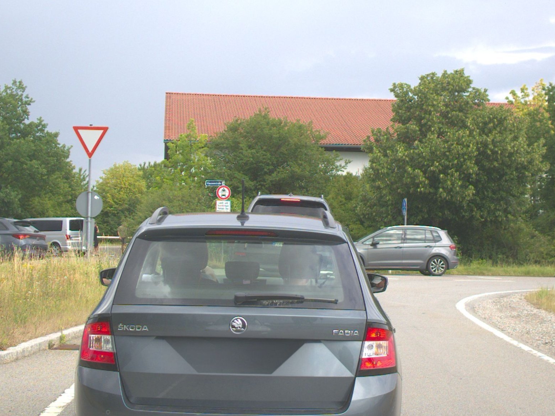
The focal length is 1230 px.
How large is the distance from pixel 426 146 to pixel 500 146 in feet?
13.9

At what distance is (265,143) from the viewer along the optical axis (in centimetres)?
5789

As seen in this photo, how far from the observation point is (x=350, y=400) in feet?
17.9

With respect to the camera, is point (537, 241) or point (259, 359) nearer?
point (259, 359)

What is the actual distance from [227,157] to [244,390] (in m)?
52.5

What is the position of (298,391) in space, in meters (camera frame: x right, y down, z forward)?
(0.09, 0.80, 5.41)

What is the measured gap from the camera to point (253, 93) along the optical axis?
79.6 metres

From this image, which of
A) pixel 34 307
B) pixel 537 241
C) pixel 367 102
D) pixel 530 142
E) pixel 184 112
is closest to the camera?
pixel 34 307

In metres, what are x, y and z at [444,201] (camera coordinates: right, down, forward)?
(6.83, -0.28, 50.23)

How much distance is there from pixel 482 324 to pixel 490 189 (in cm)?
3371

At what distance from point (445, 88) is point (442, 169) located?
4.06m

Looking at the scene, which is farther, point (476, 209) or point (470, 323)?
point (476, 209)

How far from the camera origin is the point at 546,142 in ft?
165

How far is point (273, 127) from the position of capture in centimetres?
5685

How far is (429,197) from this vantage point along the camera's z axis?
5027 cm

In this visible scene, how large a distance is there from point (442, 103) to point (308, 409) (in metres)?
45.9

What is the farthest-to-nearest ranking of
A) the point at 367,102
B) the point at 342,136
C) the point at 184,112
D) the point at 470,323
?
the point at 367,102 > the point at 184,112 > the point at 342,136 > the point at 470,323

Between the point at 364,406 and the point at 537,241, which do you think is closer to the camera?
the point at 364,406

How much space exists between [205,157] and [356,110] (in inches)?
663

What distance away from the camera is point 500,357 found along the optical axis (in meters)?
13.6

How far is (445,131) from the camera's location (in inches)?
1980

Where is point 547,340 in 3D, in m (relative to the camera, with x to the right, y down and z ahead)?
(3.56, 1.74, 16.23)

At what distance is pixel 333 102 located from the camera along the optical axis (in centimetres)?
7799
